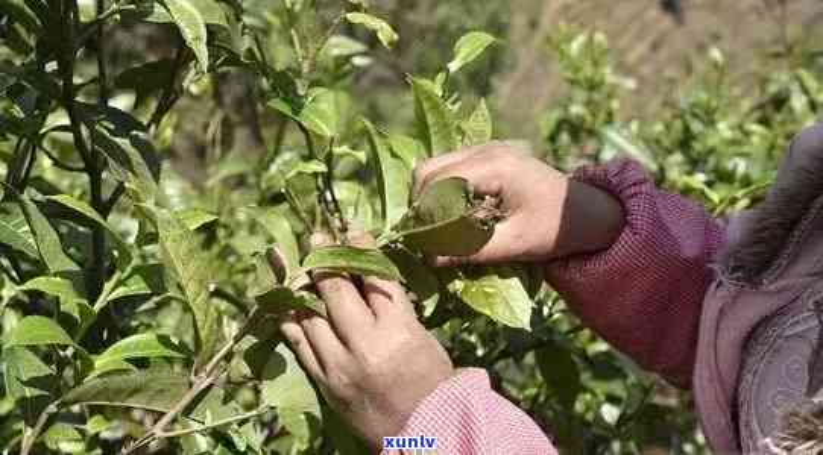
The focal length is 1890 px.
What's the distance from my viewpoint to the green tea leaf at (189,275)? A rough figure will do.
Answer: 1.3 meters
